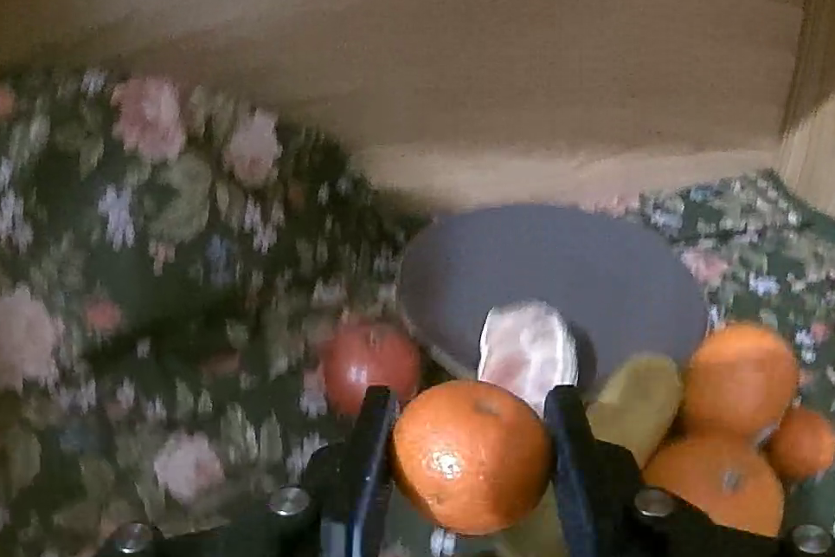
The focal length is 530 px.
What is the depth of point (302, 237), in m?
0.31
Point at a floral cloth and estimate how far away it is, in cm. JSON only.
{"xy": [134, 260], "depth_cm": 23.1}
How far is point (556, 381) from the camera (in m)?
0.23
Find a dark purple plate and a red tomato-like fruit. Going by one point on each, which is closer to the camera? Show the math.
Dark purple plate: at (614, 280), depth ≈ 34.4 cm
Red tomato-like fruit: at (365, 354), depth ≈ 23.3 cm
Depths: 23.3 < 34.4
Closer: red tomato-like fruit
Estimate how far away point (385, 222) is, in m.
0.35
